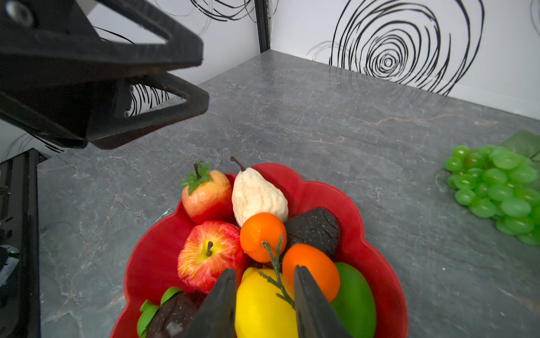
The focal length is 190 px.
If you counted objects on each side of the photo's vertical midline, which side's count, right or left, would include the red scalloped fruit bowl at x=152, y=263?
left
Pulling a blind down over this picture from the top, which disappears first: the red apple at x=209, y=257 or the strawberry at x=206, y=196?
the strawberry
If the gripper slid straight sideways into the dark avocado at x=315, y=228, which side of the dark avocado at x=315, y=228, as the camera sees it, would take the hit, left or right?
left
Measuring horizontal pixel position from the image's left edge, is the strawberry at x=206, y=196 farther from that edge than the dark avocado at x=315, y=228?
no
